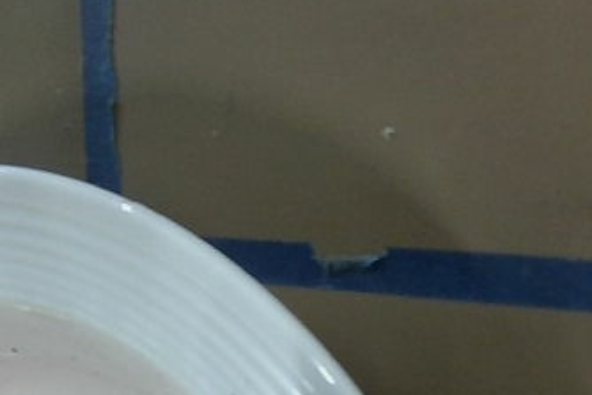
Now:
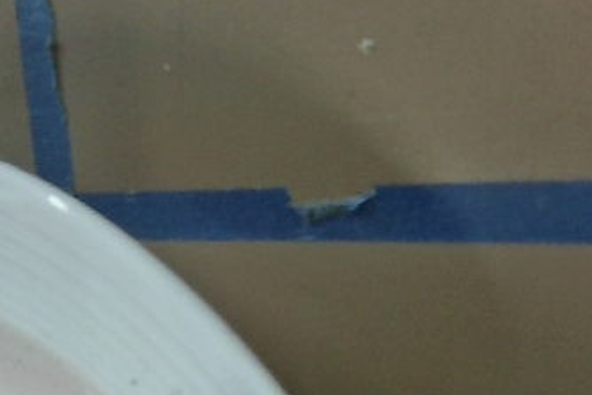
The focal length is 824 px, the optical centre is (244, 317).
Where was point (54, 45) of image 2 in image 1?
[114, 104]
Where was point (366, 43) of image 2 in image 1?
[388, 130]
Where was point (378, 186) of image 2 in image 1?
[390, 249]
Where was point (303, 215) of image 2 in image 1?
[324, 267]
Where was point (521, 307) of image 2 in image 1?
[505, 358]
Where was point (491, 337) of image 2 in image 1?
[478, 381]
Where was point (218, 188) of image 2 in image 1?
[252, 239]
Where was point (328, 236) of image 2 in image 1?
[345, 287]
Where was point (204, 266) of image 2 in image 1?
hidden
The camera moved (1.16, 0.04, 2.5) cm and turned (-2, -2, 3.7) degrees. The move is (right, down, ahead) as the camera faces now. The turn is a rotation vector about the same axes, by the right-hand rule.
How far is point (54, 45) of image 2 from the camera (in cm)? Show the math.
Match in image 1: (114, 104)
Lens distortion: small
Without the rotation = (114, 104) rotated by (2, 2, -3.7) degrees = (128, 82)
Disparity in x = 128 - 54 = 74 px
Pixels from centre = 128 - 244 = -116 px
Depth = (focal length * move right - pixels from centre * move ahead) / disparity = (824 * 1.16 - (-116) * 2.5) / 74 = (955.84 - (-290)) / 74 = 1245.84 / 74 = 16.8 cm
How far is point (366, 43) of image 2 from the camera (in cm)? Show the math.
Match in image 1: (388, 130)
Lens distortion: small
Without the rotation = (388, 130) rotated by (2, 2, -3.7) degrees = (406, 88)
Disparity in y = 88 - 43 = 45 px
Pixels from centre = 88 - 317 = -229 px
Depth = (focal length * move down - pixels from centre * move ahead) / disparity = (824 * 0.04 - (-229) * 2.5) / 45 = (32.96 - (-572.5)) / 45 = 605.46 / 45 = 13.5 cm
